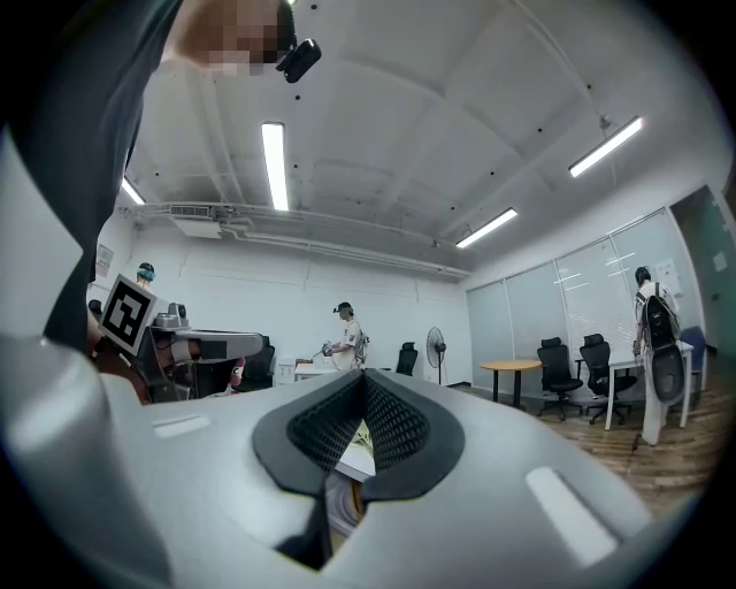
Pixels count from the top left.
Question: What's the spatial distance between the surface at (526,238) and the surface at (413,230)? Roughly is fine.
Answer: 2.7 metres

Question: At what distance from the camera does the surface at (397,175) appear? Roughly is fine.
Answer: 2.8 metres

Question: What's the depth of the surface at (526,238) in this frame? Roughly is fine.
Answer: 2.8 metres

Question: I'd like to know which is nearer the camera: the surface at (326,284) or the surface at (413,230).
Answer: the surface at (326,284)

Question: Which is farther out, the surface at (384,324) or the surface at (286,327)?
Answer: the surface at (384,324)

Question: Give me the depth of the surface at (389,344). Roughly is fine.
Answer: 3.5 metres

